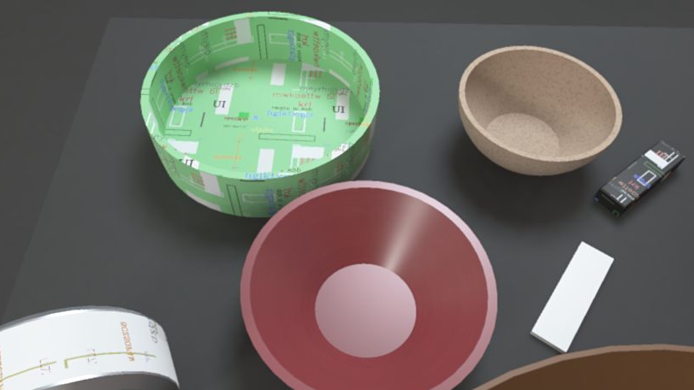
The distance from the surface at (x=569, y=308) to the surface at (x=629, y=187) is 8.9 cm.
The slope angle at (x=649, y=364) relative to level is 84°.
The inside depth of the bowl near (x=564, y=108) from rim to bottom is 3.6 cm.
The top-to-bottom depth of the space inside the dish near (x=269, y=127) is 3.5 cm.
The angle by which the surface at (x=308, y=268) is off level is 44°.
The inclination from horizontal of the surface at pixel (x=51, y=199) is 1°.
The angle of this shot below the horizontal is 54°.
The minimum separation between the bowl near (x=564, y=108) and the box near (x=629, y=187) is 1.8 cm.
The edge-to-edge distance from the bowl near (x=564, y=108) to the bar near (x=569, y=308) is 4.1 cm.
